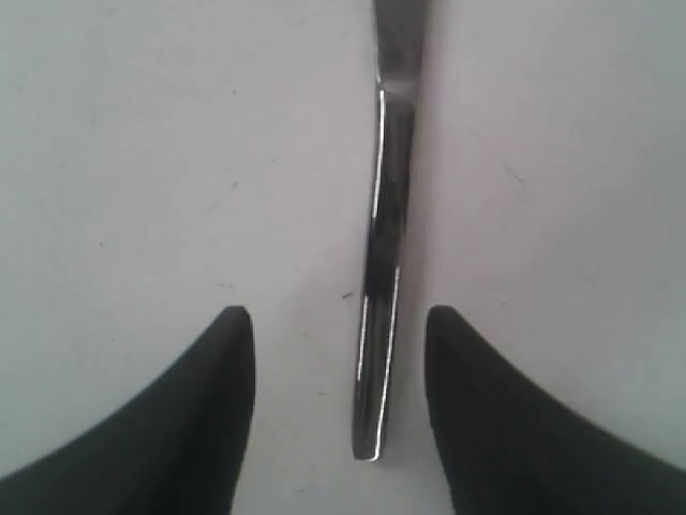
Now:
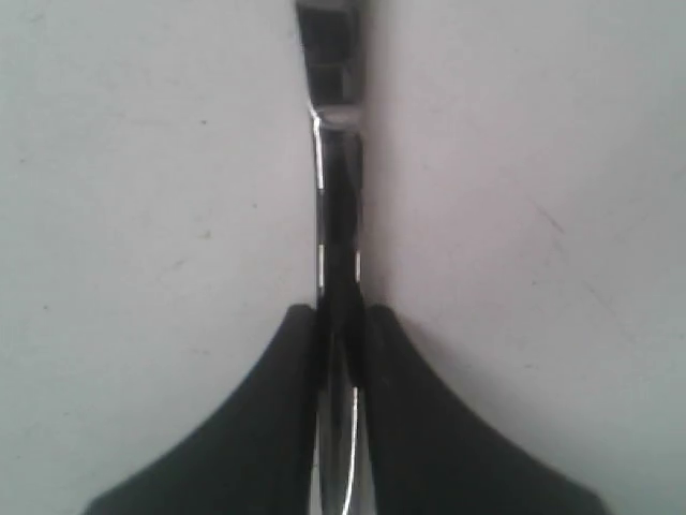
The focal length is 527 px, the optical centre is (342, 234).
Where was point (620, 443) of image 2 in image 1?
[579, 386]
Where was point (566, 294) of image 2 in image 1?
[527, 251]
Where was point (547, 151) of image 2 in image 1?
[507, 132]
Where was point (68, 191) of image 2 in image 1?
[126, 157]
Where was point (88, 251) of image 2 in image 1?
[139, 207]
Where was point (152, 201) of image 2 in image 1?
[192, 166]
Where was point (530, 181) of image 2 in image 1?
[494, 156]
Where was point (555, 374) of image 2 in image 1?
[521, 322]
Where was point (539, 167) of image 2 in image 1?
[501, 145]
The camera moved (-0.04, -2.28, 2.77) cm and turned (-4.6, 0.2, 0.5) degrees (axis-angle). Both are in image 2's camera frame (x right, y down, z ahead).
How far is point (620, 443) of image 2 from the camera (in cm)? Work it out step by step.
Match in image 1: (579, 386)
Lens distortion: small
Without the rotation = (579, 386) rotated by (4.6, -0.2, -0.5) degrees = (573, 339)
Shift in y = 339 - 443 = -104 px
Pixels from centre = 339 - 234 = 105 px
Depth = (focal length * move down - pixels from centre * move ahead) / shift = (527 * (-2.28) - 105 * 2.77) / (-104) = (-1201.56 - 290.85) / (-104) = -1492.41 / (-104) = 14.4 cm
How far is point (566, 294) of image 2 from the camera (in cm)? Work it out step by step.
Match in image 1: (527, 251)
Lens distortion: small
Without the rotation = (527, 251) rotated by (4.6, -0.2, -0.5) degrees = (525, 207)
Shift in y = 207 - 294 = -87 px
Pixels from centre = 207 - 234 = -27 px
Depth = (focal length * move down - pixels from centre * move ahead) / shift = (527 * (-2.28) - (-27) * 2.77) / (-87) = (-1201.56 - (-74.79)) / (-87) = -1126.77 / (-87) = 13.0 cm
